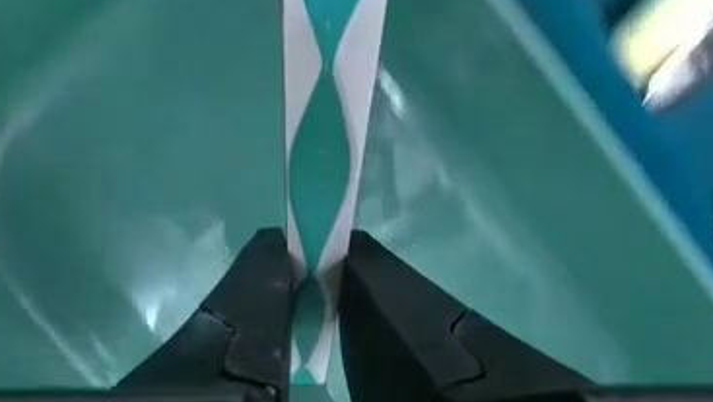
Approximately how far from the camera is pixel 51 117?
19.1 cm

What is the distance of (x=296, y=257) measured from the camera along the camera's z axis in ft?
0.305

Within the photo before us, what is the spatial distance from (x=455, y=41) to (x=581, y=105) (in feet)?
0.126

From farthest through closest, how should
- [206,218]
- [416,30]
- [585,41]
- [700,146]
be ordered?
1. [700,146]
2. [206,218]
3. [416,30]
4. [585,41]

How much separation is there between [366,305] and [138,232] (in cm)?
14.6

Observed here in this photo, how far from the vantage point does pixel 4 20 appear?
148mm

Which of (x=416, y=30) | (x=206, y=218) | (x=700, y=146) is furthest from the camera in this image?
(x=700, y=146)

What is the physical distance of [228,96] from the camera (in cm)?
20.6

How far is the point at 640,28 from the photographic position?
22.2 cm

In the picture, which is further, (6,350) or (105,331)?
(105,331)

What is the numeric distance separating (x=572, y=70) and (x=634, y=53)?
0.070 m

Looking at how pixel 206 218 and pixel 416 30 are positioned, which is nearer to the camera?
pixel 416 30

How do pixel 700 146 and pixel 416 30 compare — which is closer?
pixel 416 30

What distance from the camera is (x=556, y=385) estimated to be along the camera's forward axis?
0.206 feet

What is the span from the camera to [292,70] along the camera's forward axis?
0.258 feet

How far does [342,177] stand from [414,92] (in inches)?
5.13

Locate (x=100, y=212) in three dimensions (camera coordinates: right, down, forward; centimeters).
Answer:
(-8.6, 0.4, 20.3)

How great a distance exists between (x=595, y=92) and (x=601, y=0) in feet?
0.226

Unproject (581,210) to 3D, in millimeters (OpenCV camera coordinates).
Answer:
(65, 2, 197)

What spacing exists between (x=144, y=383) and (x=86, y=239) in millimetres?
163

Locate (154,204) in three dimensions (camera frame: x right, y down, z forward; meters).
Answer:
(-0.068, 0.001, 0.207)

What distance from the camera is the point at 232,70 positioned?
0.205 meters

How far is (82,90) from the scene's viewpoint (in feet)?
0.630
